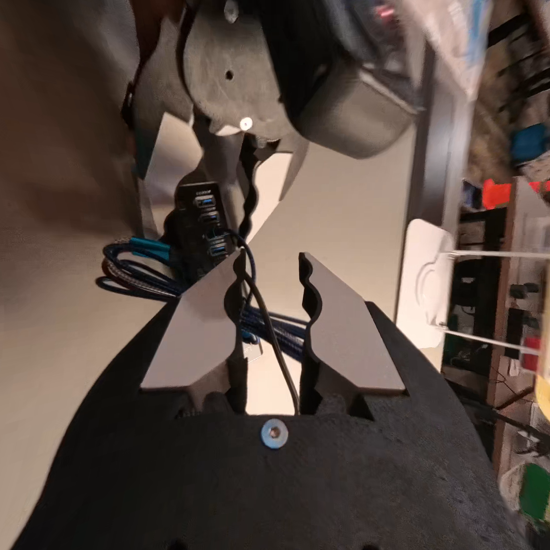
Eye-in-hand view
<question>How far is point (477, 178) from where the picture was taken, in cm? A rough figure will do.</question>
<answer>About 264 cm</answer>
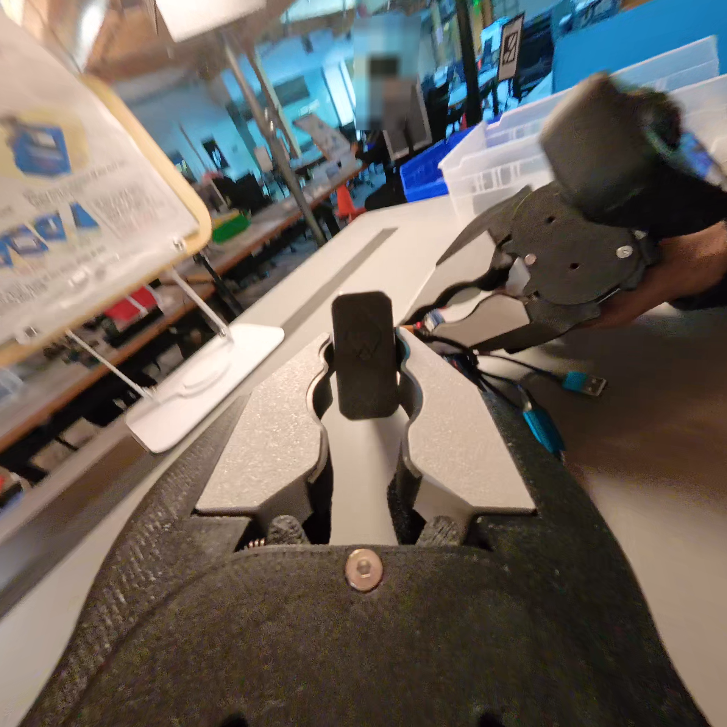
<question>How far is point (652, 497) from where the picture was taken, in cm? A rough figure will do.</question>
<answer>About 16 cm</answer>
